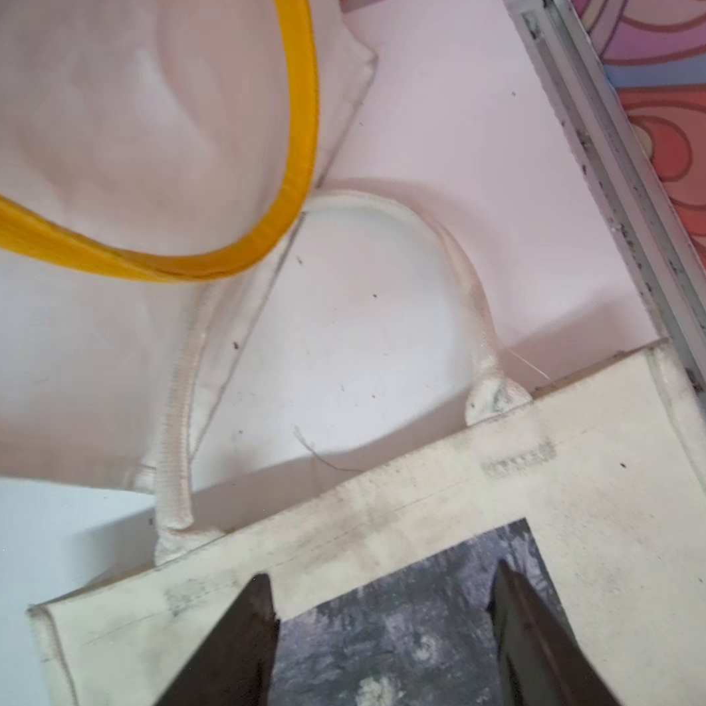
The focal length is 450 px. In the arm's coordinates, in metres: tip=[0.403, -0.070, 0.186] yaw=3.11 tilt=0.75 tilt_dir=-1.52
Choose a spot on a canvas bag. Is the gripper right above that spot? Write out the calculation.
Canvas bag: pixel (126, 96)
Where the gripper would land: (416, 526)
Error right in the picture ≈ -0.099 m
Error up in the picture ≈ 0.145 m
Picture right, in the arm's axes = (cos(yaw), sin(yaw)) = (cos(3.11), sin(3.11)) = (-1.000, 0.032)
Picture up, in the arm's axes = (-sin(yaw), cos(yaw)) = (-0.032, -1.000)
Move = error right × picture right + error up × picture up = -0.099 × (-1.000, 0.032) + 0.145 × (-0.032, -1.000) = (0.094, -0.148) m
Target = tip + move = (0.403, -0.070) + (0.094, -0.148) = (0.497, -0.218) m
Length of the move = √(0.094² + (-0.148)²) = 0.175 m
Lined up (within 0.02 m)? 0.175 ≥ 0.02, so no
